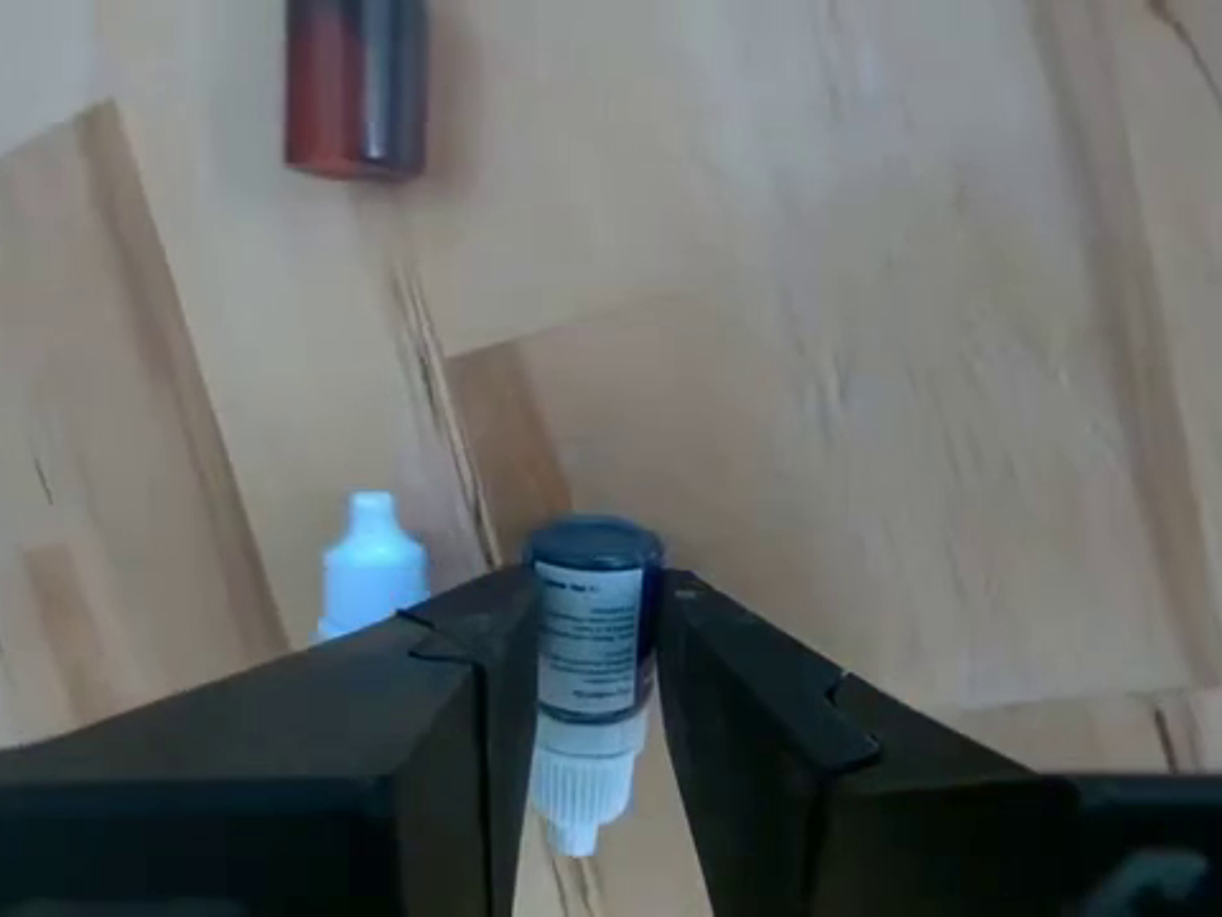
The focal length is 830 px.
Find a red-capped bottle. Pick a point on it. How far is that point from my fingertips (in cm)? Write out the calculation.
Where the fingertips would meet: pixel (610, 605), depth ≈ 10.9 cm
Red-capped bottle: pixel (355, 39), depth ≈ 9.1 cm
Forward = object depth − fingertip depth = 9.1 − 10.9 = -1.8 cm
Right of the fingertips ≈ -3.0 cm
Down from the fingertips ≈ -6.6 cm
Distance = √(forward² + right² + down²) = √((-1.8)² + (-3.0)² + (-6.6)²) = 7.5 cm
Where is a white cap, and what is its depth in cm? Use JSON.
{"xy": [581, 775], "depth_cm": 9.7}
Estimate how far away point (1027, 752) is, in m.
0.094
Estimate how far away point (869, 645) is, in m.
0.096
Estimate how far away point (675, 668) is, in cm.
9.2
